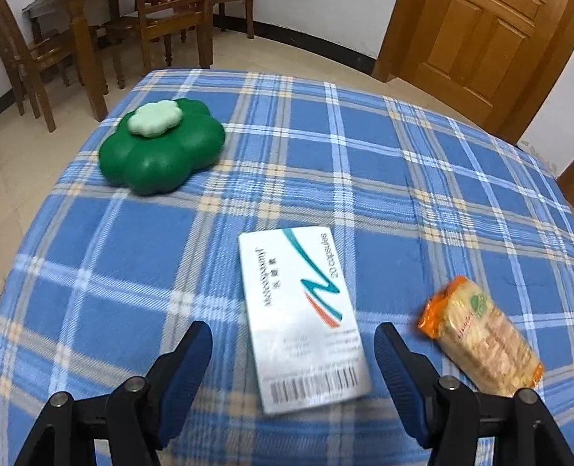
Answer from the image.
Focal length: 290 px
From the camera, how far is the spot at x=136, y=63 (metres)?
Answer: Estimated at 1.515 metres.
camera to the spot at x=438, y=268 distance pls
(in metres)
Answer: The camera is 0.170 metres from the spot at x=438, y=268.
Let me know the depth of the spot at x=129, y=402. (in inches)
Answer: Depth: 2.4 inches.
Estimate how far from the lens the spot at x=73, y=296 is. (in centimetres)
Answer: 13.3 centimetres, roughly.
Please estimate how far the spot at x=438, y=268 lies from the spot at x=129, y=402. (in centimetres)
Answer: Estimated: 18.2 centimetres.
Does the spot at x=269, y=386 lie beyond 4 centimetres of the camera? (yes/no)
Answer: yes
